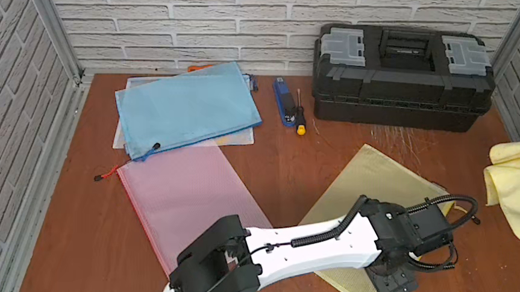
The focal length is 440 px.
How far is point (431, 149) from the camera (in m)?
1.079
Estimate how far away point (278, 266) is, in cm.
51.8
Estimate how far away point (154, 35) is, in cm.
117.4
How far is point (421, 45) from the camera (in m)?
1.036
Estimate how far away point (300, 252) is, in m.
0.523
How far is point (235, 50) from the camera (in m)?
1.216
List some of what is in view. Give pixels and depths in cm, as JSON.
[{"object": "black plastic toolbox", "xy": [411, 77], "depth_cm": 99.8}]
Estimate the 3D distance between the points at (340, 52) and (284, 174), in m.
0.320
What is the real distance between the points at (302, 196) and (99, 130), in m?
0.537
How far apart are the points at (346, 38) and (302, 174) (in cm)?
34.7
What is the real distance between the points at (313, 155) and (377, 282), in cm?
38.6
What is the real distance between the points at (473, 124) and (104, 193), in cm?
90.4
